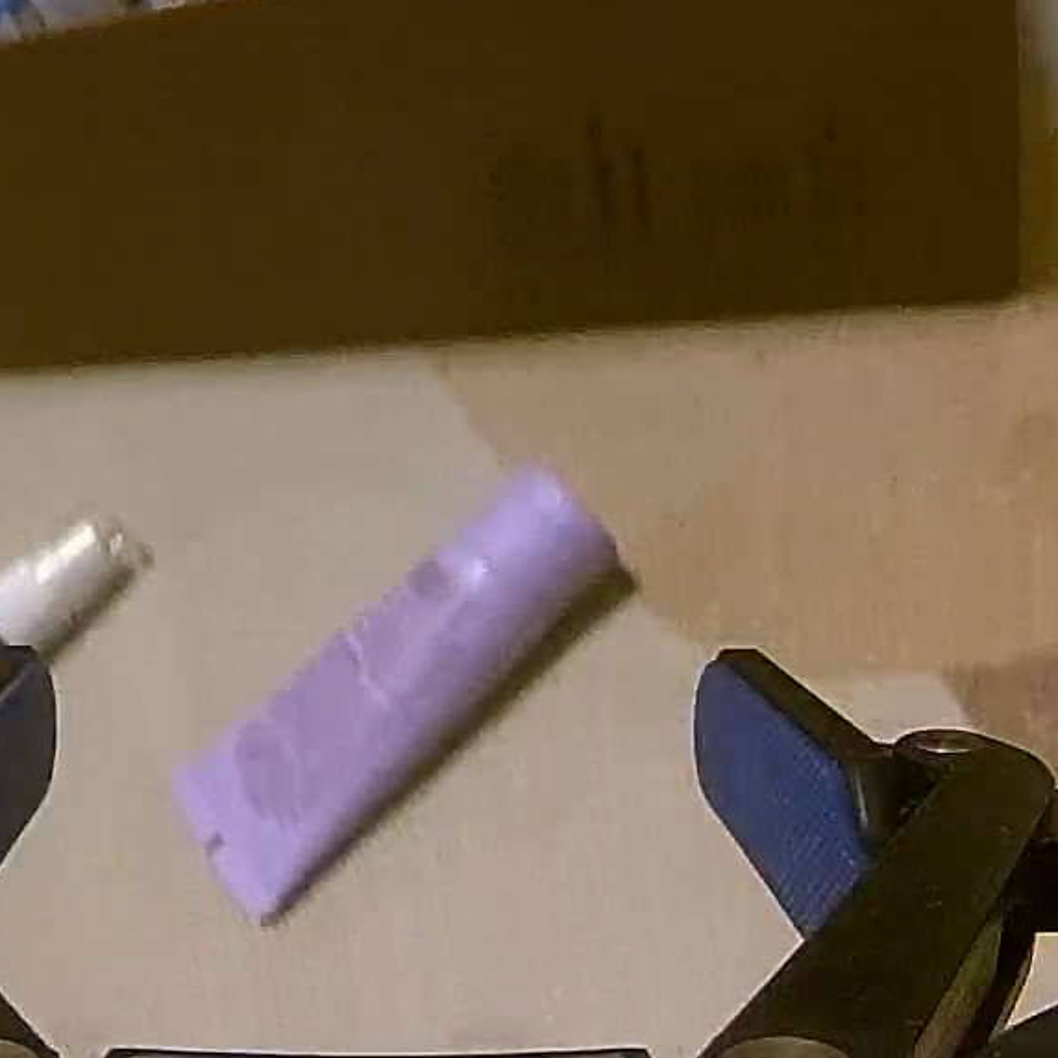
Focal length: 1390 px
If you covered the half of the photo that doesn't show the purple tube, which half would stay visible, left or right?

Left.

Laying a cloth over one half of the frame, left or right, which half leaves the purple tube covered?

Left.

